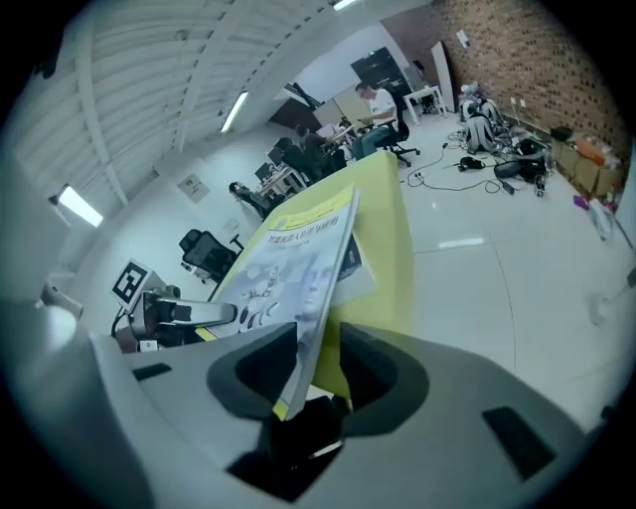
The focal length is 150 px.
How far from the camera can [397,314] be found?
0.424 ft

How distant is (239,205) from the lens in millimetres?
3318

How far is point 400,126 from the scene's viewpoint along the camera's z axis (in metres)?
1.434

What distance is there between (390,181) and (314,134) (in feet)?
7.023

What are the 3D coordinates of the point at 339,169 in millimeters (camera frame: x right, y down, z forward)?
(311, -1189, 2002)

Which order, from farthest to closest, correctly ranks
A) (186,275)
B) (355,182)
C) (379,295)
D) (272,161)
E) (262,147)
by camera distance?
1. (262,147)
2. (272,161)
3. (186,275)
4. (355,182)
5. (379,295)

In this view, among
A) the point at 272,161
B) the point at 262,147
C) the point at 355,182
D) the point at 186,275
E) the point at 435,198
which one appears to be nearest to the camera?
the point at 355,182

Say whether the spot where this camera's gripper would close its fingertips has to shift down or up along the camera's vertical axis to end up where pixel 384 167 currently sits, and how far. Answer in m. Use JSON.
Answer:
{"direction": "up", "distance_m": 0.267}

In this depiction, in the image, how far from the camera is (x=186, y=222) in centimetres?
256.0

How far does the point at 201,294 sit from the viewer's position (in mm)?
2726

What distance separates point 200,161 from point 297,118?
3.446m

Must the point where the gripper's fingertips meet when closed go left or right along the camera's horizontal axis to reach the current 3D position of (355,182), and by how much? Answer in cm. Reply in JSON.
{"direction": "right", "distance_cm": 10.6}

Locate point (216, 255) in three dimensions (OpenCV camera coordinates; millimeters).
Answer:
(-1413, 56, 1865)

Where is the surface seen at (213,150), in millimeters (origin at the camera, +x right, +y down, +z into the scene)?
(-2592, -2514, 2870)

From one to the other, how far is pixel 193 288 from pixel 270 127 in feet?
16.774

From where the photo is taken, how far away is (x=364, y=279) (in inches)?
6.16

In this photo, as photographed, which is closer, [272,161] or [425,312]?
[425,312]

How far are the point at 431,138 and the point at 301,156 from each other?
2.194 m

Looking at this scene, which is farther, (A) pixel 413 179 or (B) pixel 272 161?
(B) pixel 272 161

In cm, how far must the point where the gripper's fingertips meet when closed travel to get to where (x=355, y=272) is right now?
7.7

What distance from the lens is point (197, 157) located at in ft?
8.639

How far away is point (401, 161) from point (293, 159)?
5.143 feet

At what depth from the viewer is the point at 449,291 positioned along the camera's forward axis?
0.697m

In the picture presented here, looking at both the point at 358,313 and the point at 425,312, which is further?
the point at 425,312

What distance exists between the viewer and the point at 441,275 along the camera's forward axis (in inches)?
30.71

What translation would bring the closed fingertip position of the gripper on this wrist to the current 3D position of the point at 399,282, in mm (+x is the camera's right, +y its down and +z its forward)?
(95, -20, 42)

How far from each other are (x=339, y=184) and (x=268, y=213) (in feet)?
8.157
